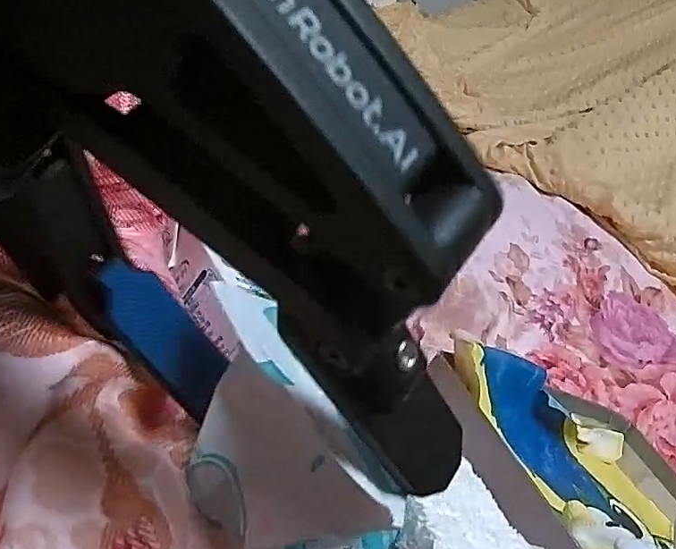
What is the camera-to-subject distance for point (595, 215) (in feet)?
2.536

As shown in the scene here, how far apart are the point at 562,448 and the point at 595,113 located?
597 mm

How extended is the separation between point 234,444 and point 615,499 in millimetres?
368

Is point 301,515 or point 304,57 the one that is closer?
point 304,57

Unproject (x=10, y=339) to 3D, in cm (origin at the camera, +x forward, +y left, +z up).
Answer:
(15.5, 8.4, -1.2)

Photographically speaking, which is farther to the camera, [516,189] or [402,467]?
[516,189]

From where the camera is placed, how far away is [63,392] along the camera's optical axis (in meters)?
0.148

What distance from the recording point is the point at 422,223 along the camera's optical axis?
0.076 meters

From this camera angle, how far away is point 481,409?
1.035 feet

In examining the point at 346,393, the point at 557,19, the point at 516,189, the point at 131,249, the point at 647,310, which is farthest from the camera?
the point at 557,19

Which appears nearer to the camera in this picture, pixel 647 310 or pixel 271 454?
pixel 271 454

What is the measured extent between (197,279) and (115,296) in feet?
0.287

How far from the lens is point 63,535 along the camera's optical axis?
0.117 m

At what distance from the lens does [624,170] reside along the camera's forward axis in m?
0.809

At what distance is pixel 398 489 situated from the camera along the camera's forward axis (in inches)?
4.90

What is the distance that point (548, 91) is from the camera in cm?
94.2

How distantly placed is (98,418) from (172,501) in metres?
0.026

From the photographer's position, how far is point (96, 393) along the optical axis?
15.3cm

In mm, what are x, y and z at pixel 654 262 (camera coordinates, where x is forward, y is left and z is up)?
(738, -374, 27)

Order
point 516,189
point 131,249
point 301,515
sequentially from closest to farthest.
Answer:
point 301,515 < point 131,249 < point 516,189

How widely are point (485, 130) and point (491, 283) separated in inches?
11.56

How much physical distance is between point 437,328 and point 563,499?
0.451 ft

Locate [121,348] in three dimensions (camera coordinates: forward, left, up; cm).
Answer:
(17.3, 5.9, -1.7)
